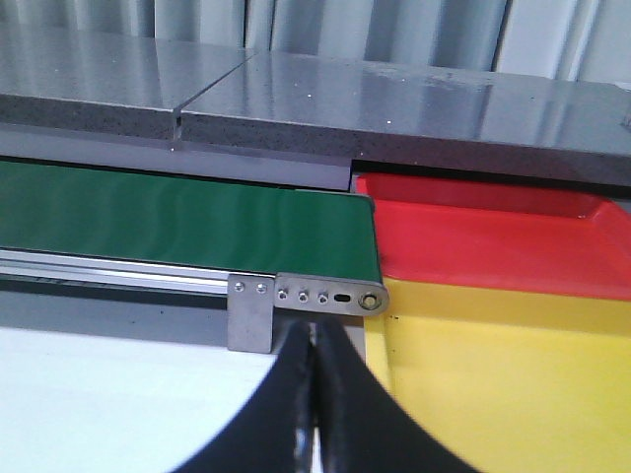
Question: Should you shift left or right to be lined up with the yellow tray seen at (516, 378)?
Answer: right

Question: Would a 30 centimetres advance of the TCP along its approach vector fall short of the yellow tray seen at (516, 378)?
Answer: no

